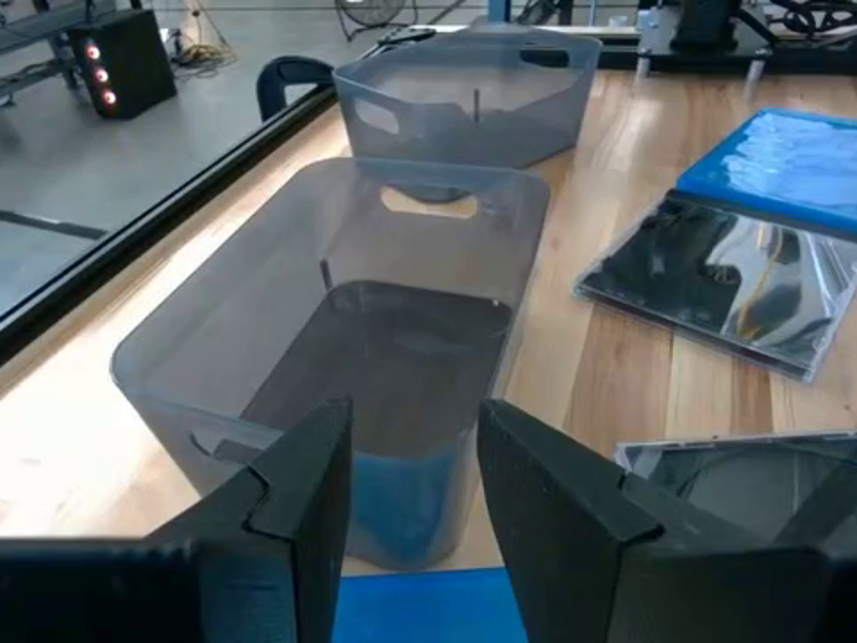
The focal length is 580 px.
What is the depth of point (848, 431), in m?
0.242
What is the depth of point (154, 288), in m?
0.397
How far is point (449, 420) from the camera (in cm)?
27.4
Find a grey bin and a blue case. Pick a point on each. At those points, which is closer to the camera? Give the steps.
Grey bin: at (454, 74), depth ≈ 56.5 cm
Blue case: at (840, 172), depth ≈ 39.7 cm
Comparison: 39.7 < 56.5
Answer: blue case
